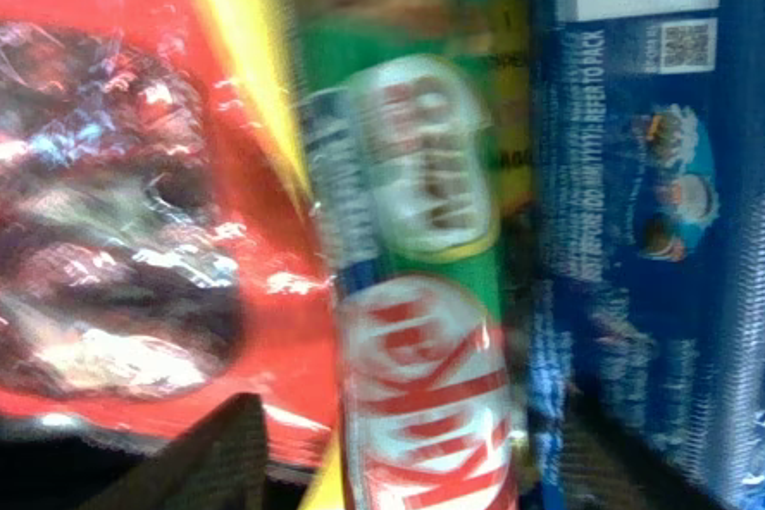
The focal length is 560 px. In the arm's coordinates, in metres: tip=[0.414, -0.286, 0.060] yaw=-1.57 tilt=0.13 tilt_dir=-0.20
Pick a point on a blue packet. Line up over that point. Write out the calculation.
Blue packet: at (693, 4)
Where the gripper would land: (402, 425)
Gap right in the picture ≈ 0.033 m
Gap up in the picture ≈ 0.067 m
Picture right, in the arm's axes = (cos(yaw), sin(yaw)) = (cos(-1.57), sin(-1.57)) = (0.001, -1.000)
Picture up, in the arm's axes = (-sin(yaw), cos(yaw)) = (1.000, 0.001)
Move = gap right * picture right + gap up * picture up = 0.033 * (0.001, -1.000) + 0.067 * (1.000, 0.001) = (0.067, -0.033) m
Target = tip + move = (0.414, -0.286) + (0.067, -0.033) = (0.481, -0.319) m
Distance to move = sqrt(0.067^2 + (-0.033)^2) = 0.075 m
Already lined up (within 0.02 m)? 0.075 >= 0.02, so no
